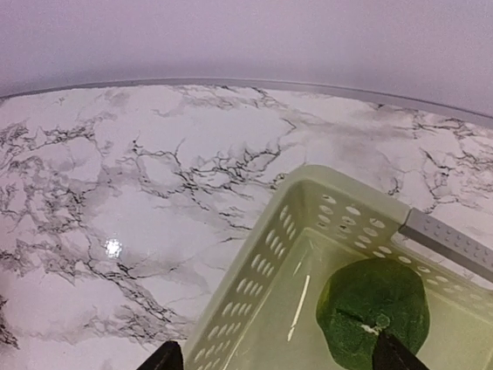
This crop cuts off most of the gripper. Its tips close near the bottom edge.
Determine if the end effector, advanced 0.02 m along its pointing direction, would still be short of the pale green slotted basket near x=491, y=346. yep
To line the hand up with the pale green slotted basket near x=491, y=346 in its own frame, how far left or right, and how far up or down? 17.3 cm right, 9.1 cm down.
